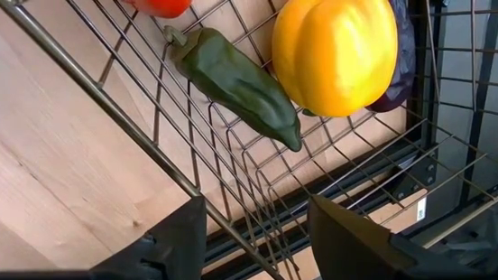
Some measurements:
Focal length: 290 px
From the camera's view, which side of the green pepper at 240,86 faces away from the yellow pepper at 334,54, left or right, so a sideways reach there won't hit the yellow pepper at 334,54?
[A] right
[B] left
B

Moving rightward in the image from the yellow pepper at 334,54, is the gripper heading away from or toward the green pepper at 240,86?
[A] toward
[B] away from
B

